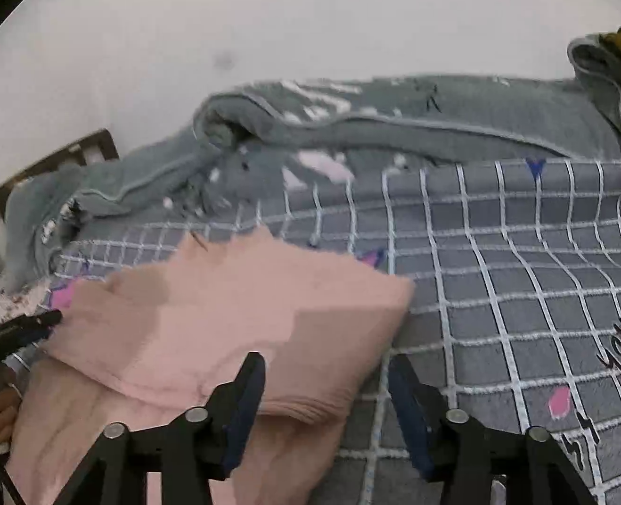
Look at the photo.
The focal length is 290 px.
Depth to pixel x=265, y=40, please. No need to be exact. 623 mm
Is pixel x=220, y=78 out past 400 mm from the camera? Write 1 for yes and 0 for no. 1
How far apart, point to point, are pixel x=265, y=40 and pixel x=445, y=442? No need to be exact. 857 mm
